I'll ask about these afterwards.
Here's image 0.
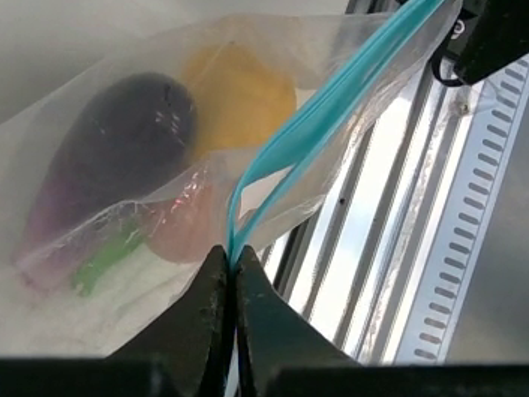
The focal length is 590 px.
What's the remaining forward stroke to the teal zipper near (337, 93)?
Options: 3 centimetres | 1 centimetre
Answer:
3 centimetres
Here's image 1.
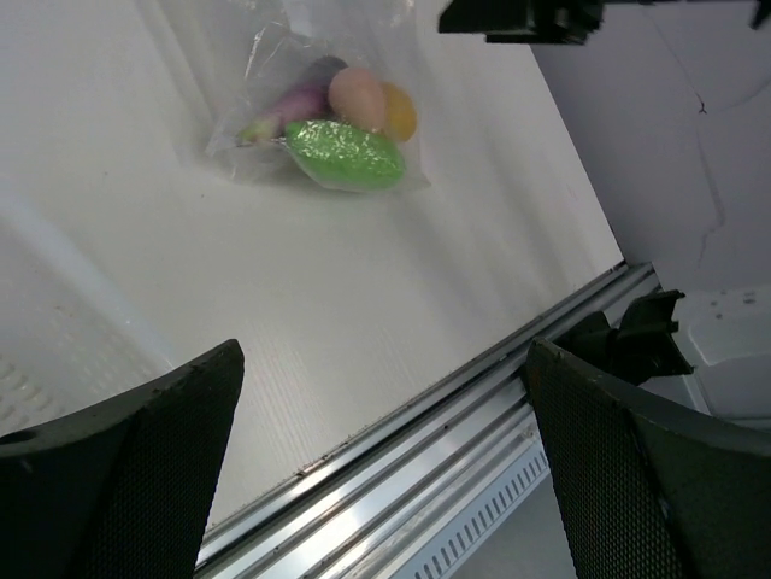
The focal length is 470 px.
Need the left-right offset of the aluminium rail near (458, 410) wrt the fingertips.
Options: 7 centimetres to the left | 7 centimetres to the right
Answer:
7 centimetres to the right
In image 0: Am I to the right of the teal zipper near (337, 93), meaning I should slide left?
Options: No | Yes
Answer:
No
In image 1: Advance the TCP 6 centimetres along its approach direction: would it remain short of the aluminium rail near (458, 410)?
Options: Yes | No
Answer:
Yes
